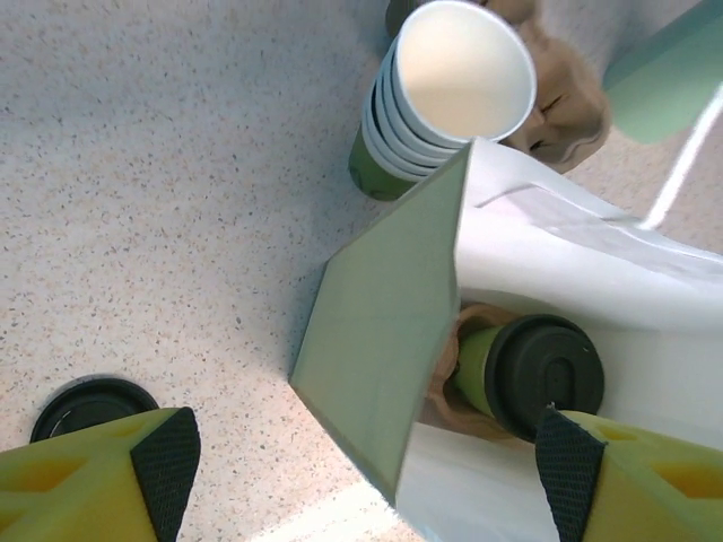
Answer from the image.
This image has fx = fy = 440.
Input: Estimate the camera's range to the brown holder @ <444, 398>.
A: 17cm
B: 36cm
Output: B
Input: How much distance separates the camera from the coffee @ <529, 379>?
A: 139cm
B: 82cm
C: 28cm
D: 48cm
Output: C
Input: Measured from the camera, is the spot at pixel <314, 273> farther than the spot at pixel <681, 246>?
A: No
B: Yes
Output: B
Input: If I drew a straight line from the brown holder @ <444, 398> to the spare lid @ <87, 409>, how long would it be?
A: 111cm
B: 55cm
C: 27cm
D: 13cm
Output: C
Input: I'd like the distance from the camera to the spare lid @ <87, 409>.
A: 18cm
B: 32cm
C: 55cm
D: 10cm
Output: B
Input: What distance separates the spot at pixel <689, 69> from the camera?
A: 23cm
B: 40cm
Output: B
